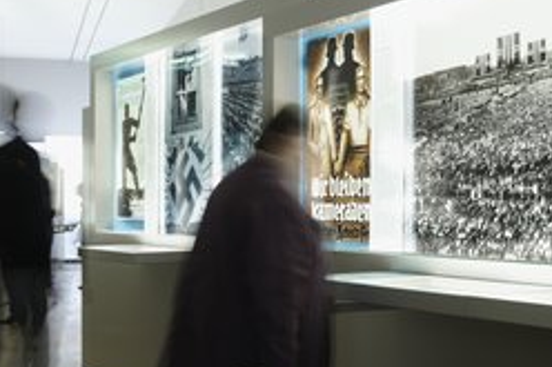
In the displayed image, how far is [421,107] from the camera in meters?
4.39

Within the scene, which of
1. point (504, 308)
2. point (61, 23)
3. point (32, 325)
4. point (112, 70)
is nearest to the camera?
point (504, 308)

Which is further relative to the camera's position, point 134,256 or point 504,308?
point 134,256

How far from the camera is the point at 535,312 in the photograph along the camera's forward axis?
2.90 meters

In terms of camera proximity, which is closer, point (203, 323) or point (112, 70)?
point (203, 323)

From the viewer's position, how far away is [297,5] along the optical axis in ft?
17.1

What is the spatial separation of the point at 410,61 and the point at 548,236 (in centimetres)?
112

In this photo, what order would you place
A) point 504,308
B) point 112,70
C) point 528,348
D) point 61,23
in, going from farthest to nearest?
point 61,23, point 112,70, point 528,348, point 504,308

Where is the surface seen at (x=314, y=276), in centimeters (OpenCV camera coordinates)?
(12, 30, 341)

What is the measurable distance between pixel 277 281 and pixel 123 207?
4.67 metres

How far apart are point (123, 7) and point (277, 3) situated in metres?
10.3

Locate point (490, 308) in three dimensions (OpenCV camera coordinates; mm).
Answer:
(631, 367, 3113)

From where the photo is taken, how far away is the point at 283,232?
3296mm

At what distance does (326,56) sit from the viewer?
16.6 ft

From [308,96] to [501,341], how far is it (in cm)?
190

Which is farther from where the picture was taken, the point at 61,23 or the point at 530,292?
the point at 61,23

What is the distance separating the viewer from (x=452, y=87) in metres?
4.19

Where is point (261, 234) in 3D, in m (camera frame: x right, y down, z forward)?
(-0.04, 0.16, 3.29)

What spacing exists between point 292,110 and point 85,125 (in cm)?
544

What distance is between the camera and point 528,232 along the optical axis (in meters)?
3.76

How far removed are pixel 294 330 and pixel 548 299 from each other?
77cm

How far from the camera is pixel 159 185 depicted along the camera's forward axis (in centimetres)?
719

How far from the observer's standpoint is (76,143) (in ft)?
74.8
